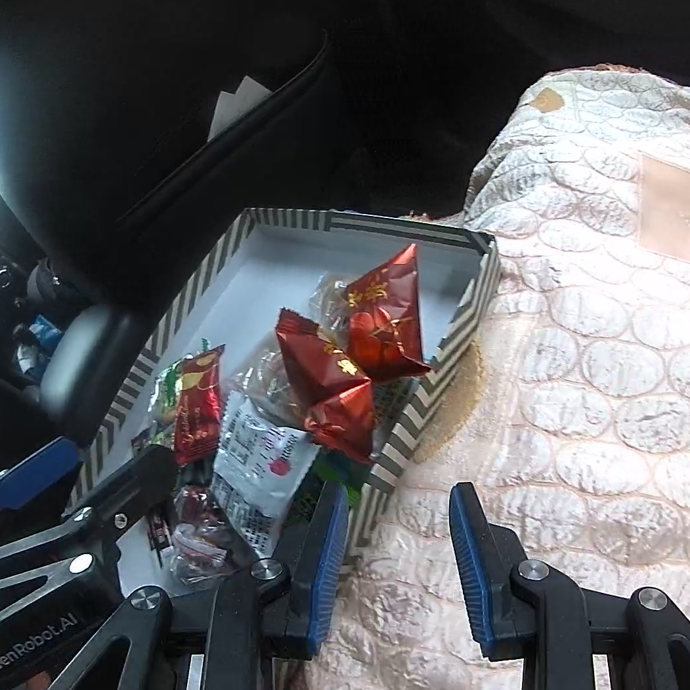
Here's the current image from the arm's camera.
In reality, the dark red snack packet at 385,297 is 3.4 centimeters wide.
The camera sees the dark red snack packet at 385,297 at a depth of 18.7 centimeters.
A straight line from the dark red snack packet at 385,297 to the striped box at 425,398 would be 5.2 centimeters long.
Relative to the camera, the striped box at 425,398 sits at a depth of 19.1 centimeters.
